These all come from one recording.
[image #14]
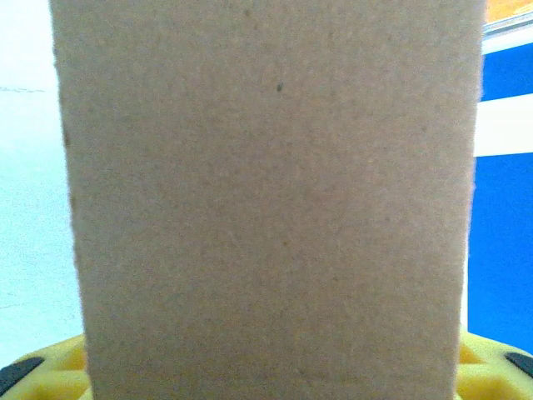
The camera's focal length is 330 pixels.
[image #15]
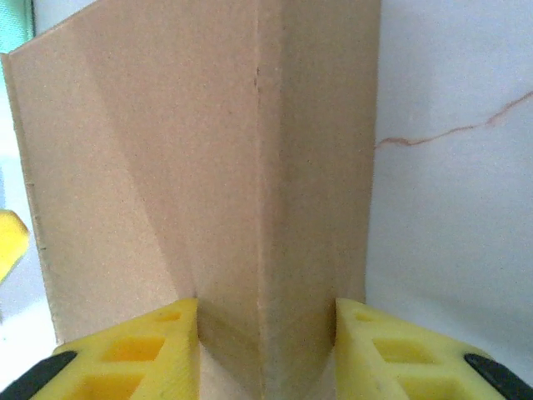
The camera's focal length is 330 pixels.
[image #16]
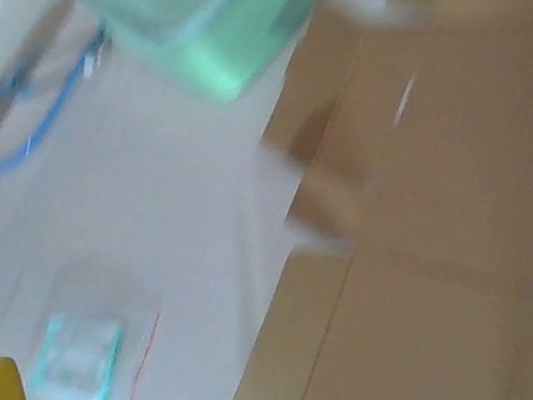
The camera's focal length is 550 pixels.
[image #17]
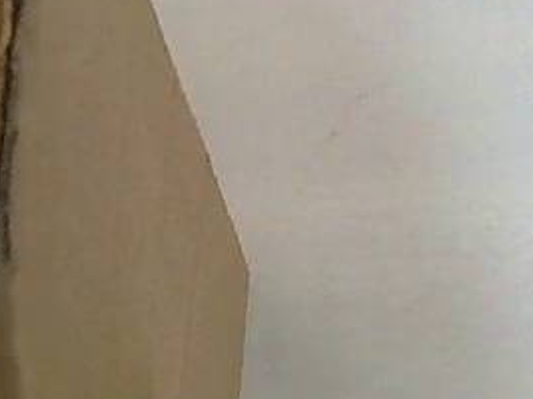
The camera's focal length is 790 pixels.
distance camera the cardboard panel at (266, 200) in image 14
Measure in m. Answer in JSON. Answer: {"estimate_m": 0.051}
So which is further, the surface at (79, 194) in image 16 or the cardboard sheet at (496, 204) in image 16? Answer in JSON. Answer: {"estimate": "surface at (79, 194) in image 16"}
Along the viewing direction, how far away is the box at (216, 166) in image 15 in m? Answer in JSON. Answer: {"estimate_m": 0.075}
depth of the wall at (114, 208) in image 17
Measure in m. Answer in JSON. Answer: {"estimate_m": 0.072}
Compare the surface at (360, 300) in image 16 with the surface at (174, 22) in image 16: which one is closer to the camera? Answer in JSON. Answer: {"estimate": "surface at (360, 300) in image 16"}
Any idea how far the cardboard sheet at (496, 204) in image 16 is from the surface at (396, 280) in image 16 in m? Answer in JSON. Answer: {"estimate_m": 0.082}
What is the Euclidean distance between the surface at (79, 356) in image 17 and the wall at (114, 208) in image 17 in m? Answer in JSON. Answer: {"estimate_m": 0.015}
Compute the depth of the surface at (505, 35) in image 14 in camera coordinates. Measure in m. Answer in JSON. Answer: {"estimate_m": 0.623}
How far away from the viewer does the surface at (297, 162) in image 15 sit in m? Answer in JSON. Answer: {"estimate_m": 0.070}
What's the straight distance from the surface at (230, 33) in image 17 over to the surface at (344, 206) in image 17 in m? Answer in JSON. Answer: {"estimate_m": 0.057}
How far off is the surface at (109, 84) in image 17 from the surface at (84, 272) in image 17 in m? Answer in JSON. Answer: {"estimate_m": 0.017}
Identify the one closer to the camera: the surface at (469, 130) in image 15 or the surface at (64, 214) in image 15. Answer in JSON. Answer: {"estimate": "surface at (469, 130) in image 15"}
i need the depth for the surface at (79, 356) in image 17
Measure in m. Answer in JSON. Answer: {"estimate_m": 0.064}
